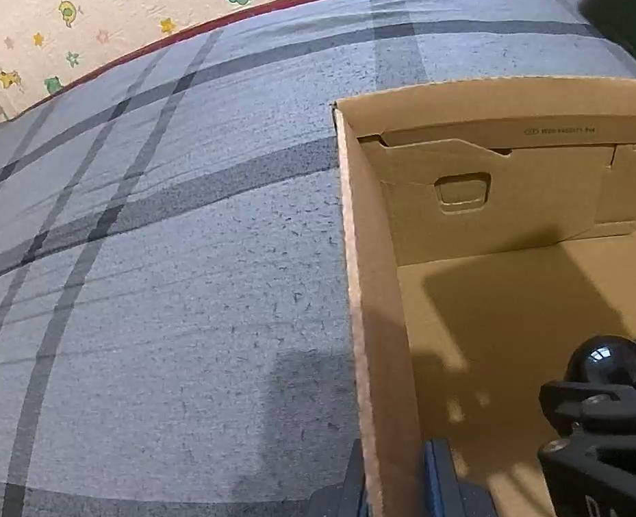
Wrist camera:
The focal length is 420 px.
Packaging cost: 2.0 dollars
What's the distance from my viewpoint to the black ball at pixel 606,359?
About 5.0 in
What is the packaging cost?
2.0 dollars
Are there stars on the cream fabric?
Yes, the cream fabric has small stars on it.
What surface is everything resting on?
It is resting on a grey-blue fabric with dark stripes.
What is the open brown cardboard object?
Box
